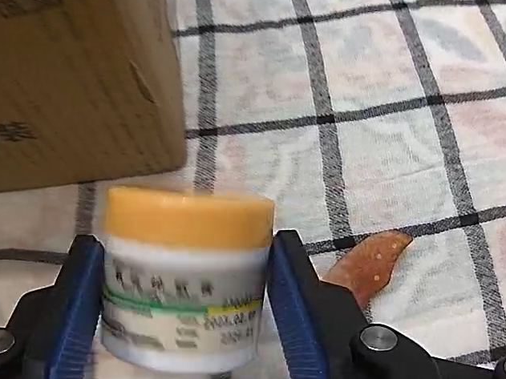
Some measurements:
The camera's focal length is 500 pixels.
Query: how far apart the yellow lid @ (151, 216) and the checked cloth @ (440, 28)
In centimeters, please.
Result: 19.2 cm.
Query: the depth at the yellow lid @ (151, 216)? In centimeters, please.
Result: 10.5 cm.
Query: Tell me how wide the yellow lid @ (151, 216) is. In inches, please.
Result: 0.5 in.
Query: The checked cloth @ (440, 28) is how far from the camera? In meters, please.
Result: 0.222 m.
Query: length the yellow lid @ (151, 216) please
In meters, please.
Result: 0.038 m.
